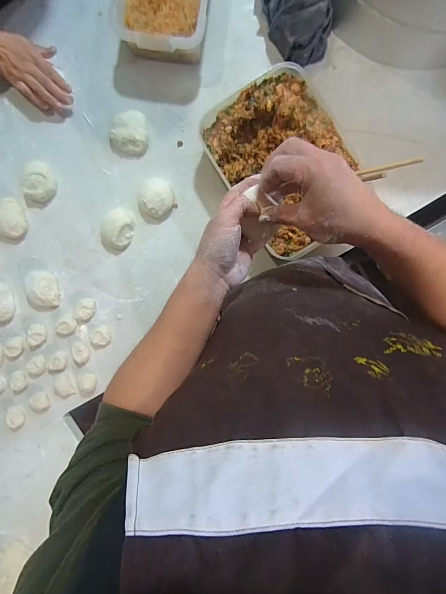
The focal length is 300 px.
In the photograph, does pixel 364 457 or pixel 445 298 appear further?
pixel 445 298

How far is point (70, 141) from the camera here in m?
0.650

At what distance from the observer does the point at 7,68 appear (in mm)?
587

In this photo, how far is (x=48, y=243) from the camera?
0.675 m

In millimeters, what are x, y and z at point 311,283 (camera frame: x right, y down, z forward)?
(111, -17, 379)

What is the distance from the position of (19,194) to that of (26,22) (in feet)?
1.154

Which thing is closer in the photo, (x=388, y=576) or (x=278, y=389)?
(x=388, y=576)

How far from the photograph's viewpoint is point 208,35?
1.981 feet

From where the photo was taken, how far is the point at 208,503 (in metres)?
0.147

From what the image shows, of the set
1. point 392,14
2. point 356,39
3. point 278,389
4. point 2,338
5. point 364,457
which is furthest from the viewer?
point 2,338

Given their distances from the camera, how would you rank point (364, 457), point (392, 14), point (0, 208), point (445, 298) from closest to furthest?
point (364, 457), point (445, 298), point (392, 14), point (0, 208)

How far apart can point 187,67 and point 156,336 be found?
1.867 ft

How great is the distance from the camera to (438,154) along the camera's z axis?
598 mm

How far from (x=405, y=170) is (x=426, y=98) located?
0.473ft

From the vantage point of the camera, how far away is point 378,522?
0.134m

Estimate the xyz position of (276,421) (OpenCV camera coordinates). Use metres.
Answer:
(0.032, 0.076, 0.184)

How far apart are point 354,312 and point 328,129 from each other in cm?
41.4

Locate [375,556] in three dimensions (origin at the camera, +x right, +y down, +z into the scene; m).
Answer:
(0.063, 0.107, 0.124)

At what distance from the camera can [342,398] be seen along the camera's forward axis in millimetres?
197

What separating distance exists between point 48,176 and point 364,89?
66.8cm

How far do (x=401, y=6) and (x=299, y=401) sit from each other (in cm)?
65.1

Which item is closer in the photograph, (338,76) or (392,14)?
(392,14)

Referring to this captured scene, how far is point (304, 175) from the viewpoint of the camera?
307mm
